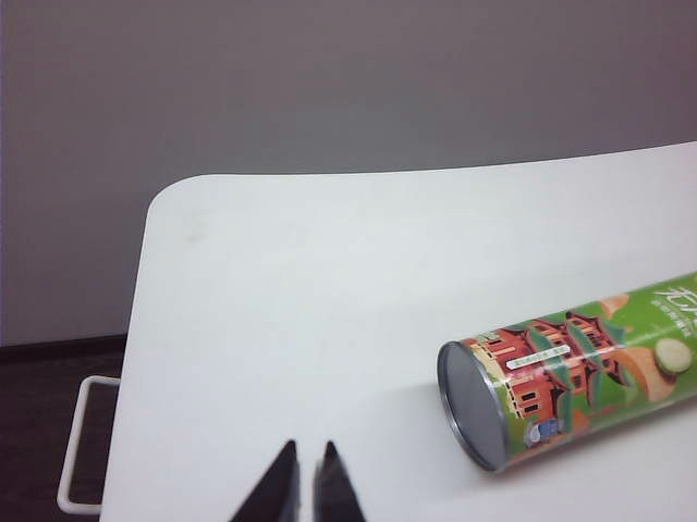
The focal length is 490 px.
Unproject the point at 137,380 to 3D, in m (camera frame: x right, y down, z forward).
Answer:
(-0.137, 0.074, 0.310)

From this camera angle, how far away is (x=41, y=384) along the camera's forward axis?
1.092 metres

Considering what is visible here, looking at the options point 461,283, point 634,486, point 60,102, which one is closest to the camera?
point 634,486

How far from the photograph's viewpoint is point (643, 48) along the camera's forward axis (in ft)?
2.666

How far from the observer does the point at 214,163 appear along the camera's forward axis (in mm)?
844

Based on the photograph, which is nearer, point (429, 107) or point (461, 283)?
point (461, 283)

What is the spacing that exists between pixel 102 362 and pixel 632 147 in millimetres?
1217

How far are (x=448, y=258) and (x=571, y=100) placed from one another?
2.067 ft

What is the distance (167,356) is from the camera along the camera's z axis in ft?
1.058

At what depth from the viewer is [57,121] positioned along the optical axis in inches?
29.16

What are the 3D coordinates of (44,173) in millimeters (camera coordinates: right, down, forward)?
(-506, -144, 801)

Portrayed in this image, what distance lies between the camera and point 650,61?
2.736 feet

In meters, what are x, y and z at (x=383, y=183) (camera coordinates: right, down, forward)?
(0.025, -0.075, 0.464)

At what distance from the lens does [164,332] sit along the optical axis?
337 mm

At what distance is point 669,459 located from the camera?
271 mm

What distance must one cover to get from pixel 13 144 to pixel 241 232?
570mm

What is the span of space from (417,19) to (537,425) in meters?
0.651

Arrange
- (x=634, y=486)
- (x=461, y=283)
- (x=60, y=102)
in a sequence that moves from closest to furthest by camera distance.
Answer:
(x=634, y=486) → (x=461, y=283) → (x=60, y=102)

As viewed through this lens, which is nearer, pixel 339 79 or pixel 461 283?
pixel 461 283

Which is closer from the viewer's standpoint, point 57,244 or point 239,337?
point 239,337

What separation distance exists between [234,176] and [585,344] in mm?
341

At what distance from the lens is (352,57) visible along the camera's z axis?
2.448 ft

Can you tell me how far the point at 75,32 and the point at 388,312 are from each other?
1.982 ft
